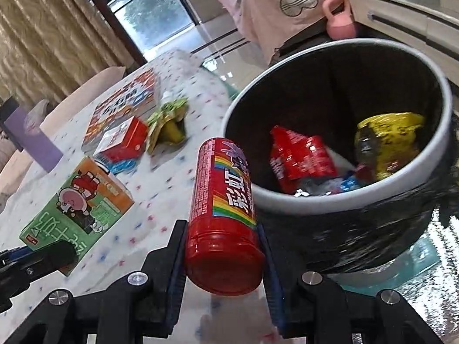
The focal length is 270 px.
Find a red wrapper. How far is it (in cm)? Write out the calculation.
Location: (297, 157)
Edge pixels: (271, 165), (324, 144)
Span in the image = √((324 - 271)² + (165 - 144)²) = 57 px
Real span ≈ 6.2 cm
Distance = focal length × real span / span in the image = 270 × 6.2 / 57 = 29.4 cm
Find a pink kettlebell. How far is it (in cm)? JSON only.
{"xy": [340, 25], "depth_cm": 119.4}
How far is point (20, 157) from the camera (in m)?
1.704
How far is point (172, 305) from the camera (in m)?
0.070
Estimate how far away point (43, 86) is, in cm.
215.0
